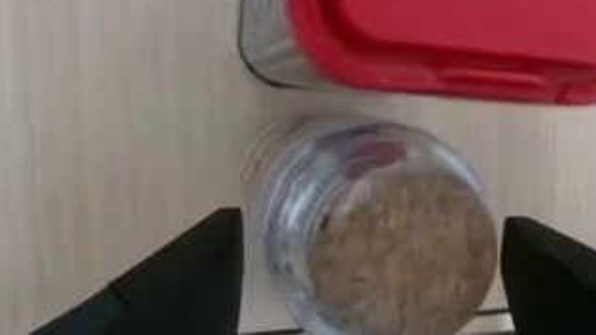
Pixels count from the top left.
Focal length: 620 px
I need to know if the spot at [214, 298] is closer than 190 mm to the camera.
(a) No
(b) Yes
b
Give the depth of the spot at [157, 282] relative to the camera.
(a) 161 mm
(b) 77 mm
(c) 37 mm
b
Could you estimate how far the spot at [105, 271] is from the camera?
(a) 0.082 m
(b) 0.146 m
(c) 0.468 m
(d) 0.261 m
b
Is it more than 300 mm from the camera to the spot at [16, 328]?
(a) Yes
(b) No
b
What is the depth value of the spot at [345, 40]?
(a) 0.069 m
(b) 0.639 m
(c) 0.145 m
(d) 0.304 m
a
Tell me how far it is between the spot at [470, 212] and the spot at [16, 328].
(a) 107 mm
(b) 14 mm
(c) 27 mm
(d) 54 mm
a
